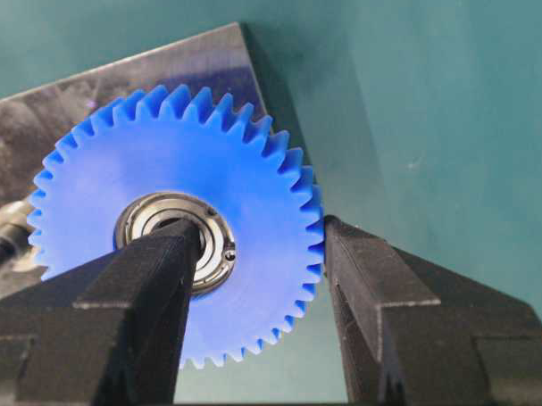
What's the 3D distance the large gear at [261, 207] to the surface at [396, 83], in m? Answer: About 0.120 meters, straight-line.
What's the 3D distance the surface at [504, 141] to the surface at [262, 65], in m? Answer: About 0.110 meters, straight-line.
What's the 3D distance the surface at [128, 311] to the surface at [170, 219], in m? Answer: About 0.068 meters, straight-line.
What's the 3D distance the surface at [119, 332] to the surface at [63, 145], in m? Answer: About 0.076 meters, straight-line.
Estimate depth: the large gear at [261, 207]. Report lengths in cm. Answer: Maybe 15.2 centimeters.
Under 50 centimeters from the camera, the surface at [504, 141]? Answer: yep
